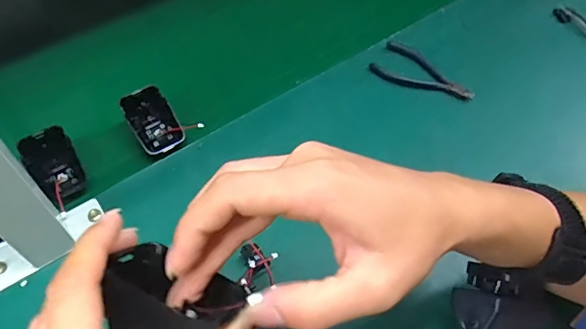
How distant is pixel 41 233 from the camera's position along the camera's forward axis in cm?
36.5

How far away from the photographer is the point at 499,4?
68.7cm

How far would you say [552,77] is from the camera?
0.687m

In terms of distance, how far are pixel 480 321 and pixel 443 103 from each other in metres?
0.334

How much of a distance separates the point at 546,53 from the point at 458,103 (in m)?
0.246

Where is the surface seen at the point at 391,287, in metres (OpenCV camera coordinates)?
(0.044, 0.055, 0.201)

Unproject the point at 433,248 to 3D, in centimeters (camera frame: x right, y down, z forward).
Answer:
(6.7, 4.0, 21.5)

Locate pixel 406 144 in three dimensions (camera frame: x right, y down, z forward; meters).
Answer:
(0.148, -0.026, 0.590)

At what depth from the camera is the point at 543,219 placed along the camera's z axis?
0.258 m

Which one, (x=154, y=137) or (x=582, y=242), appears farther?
(x=154, y=137)

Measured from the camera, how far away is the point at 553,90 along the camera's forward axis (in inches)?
27.10

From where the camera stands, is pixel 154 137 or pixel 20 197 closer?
pixel 20 197

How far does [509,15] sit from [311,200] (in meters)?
0.642

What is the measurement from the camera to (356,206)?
0.198m

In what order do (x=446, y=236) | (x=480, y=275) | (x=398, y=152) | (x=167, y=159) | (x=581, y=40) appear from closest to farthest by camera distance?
(x=446, y=236), (x=480, y=275), (x=167, y=159), (x=398, y=152), (x=581, y=40)

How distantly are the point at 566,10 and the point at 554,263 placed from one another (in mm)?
613

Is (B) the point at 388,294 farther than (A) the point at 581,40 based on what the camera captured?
No

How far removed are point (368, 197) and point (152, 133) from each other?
34.9 cm

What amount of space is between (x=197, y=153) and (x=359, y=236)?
0.304 metres

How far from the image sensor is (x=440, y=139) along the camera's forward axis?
59.5 cm

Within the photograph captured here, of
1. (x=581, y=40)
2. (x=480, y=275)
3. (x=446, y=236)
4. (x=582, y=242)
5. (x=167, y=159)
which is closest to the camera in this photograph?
(x=446, y=236)

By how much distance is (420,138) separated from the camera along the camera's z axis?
1.927ft

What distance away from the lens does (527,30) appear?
2.286ft
